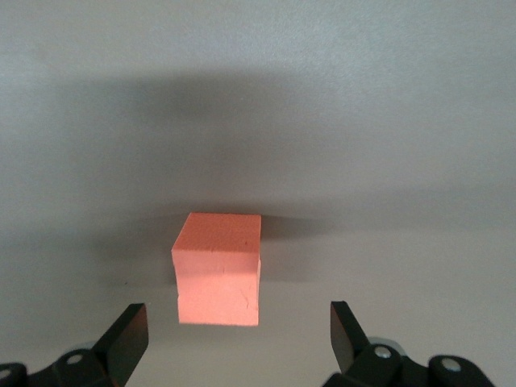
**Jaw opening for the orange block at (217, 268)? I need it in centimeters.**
6 cm, roughly.

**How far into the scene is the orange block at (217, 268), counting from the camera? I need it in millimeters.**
Around 218 mm.

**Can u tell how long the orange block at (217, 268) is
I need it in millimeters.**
Around 86 mm, longest side.

